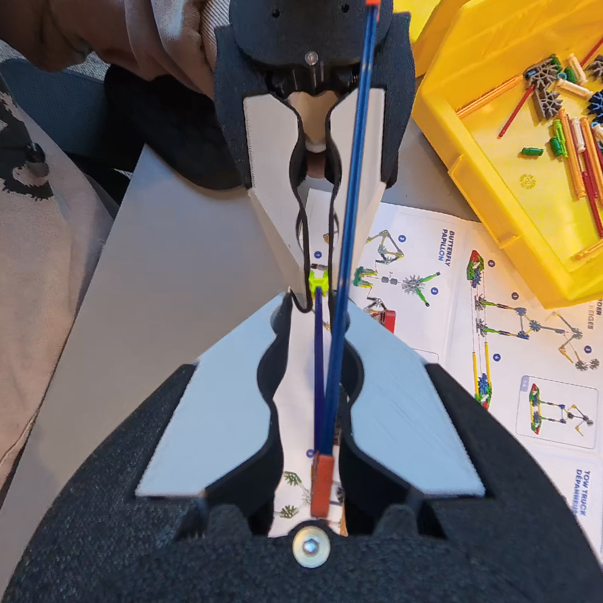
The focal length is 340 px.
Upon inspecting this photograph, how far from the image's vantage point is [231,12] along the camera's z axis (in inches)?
6.45

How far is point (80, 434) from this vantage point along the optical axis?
0.270 metres

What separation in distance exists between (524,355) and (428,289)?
10.1 centimetres

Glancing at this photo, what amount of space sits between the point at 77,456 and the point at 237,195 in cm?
25.5

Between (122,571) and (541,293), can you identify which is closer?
(122,571)

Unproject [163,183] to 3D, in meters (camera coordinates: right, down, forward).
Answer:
(-0.121, -0.103, 0.315)

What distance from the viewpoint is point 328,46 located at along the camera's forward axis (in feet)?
0.522

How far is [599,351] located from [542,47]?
27.7 centimetres

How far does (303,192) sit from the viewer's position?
1.029 ft

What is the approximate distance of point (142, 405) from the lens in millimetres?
80

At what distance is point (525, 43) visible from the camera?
293 millimetres

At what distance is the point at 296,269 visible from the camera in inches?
6.54

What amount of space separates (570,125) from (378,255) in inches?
8.65

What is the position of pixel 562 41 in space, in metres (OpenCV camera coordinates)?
(0.243, -0.238, 0.323)

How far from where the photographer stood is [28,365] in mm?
265

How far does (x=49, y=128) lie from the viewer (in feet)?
1.304

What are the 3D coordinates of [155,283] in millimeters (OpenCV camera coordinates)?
(-124, -13, 296)

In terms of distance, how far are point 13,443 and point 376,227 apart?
34.5 centimetres

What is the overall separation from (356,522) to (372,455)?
9.42 inches
